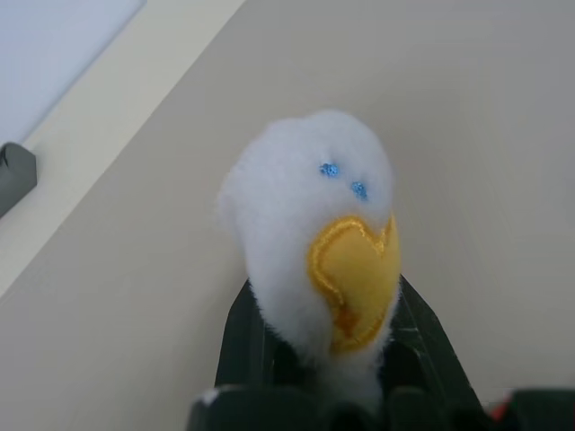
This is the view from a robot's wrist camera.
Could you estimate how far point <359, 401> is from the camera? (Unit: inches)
about 2.4 inches
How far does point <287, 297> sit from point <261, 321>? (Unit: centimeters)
about 0.7 centimeters
